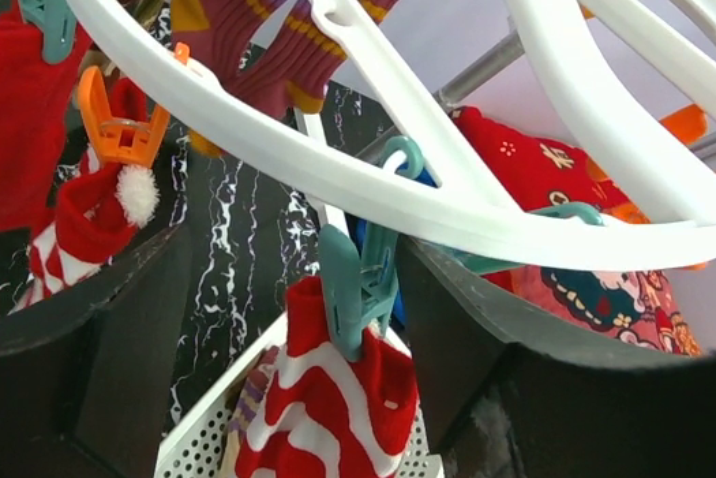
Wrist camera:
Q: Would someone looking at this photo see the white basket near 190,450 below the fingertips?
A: yes
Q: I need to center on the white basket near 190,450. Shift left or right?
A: left
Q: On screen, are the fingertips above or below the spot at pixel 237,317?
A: above
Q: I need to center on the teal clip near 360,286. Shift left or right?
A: right
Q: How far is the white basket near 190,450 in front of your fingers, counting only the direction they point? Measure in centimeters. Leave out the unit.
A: 4.4
